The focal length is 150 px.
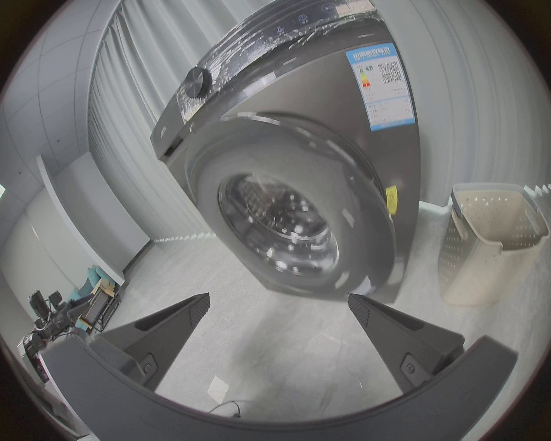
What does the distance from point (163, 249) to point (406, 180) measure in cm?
299.8

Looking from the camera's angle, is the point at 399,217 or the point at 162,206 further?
the point at 162,206

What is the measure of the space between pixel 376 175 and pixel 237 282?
944 millimetres

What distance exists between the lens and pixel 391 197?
0.702 feet

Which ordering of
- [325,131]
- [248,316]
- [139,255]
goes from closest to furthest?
[325,131], [248,316], [139,255]

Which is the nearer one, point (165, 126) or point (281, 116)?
point (281, 116)

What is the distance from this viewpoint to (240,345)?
0.56m

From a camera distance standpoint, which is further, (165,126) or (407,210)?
(165,126)

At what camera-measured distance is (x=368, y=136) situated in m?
0.17

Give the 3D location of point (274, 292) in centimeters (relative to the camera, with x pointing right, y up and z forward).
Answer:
(-0.8, -37.8, 73.9)

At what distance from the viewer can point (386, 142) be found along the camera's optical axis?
0.17 m

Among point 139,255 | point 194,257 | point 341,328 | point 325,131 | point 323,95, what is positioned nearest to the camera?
point 323,95

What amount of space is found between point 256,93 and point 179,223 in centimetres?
205.7

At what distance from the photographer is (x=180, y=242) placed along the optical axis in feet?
6.77

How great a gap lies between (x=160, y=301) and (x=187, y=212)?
3.192ft

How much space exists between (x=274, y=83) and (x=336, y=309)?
718mm

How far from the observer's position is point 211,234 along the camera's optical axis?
162.4 cm

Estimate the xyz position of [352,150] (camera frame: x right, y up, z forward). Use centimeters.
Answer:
(11.6, 10.6, 19.9)

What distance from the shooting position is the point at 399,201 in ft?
0.69

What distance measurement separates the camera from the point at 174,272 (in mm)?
1407

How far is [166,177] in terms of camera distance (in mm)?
1258

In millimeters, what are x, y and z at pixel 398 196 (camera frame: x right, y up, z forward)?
(207, 40, 207)

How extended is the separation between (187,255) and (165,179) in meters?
0.89
